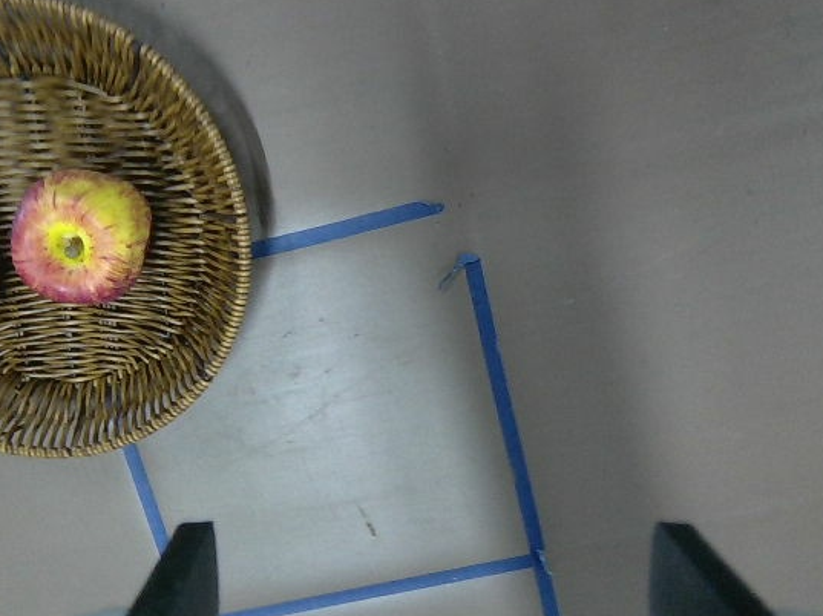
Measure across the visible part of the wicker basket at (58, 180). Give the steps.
Real size: about 21.5 cm
Edges: (58, 2), (58, 455)
Size in the image = 455 - 2 = 453 px
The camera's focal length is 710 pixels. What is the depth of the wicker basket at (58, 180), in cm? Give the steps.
Distance from the camera = focal length * real size / size in the image = 710 * 21.5 / 453 = 33.7 cm
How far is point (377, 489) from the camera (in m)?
0.378
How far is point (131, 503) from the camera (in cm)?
38.2
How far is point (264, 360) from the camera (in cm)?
36.6
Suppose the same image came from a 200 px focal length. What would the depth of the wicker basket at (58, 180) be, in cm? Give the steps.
Distance from the camera = focal length * real size / size in the image = 200 * 21.5 / 453 = 9.5 cm
